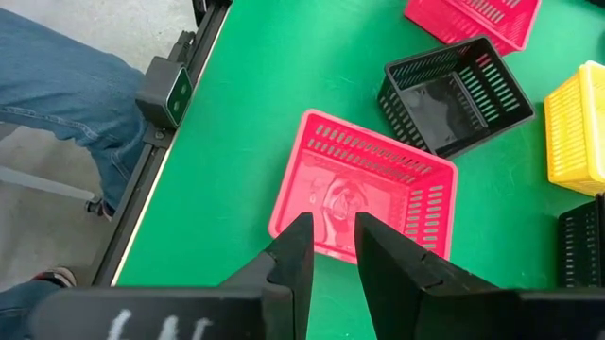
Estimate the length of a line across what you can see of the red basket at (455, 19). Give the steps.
Physical span ≈ 12.5 cm
Edges: (423, 27), (531, 27)
Apparent span = 531 - 423 = 108 px
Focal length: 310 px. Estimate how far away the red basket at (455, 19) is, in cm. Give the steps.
Distance from the camera = focal length × physical span / apparent span = 310 × 12.5 / 108 = 35.9 cm
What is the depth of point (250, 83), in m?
0.317
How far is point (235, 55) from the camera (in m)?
0.322
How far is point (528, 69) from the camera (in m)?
0.426
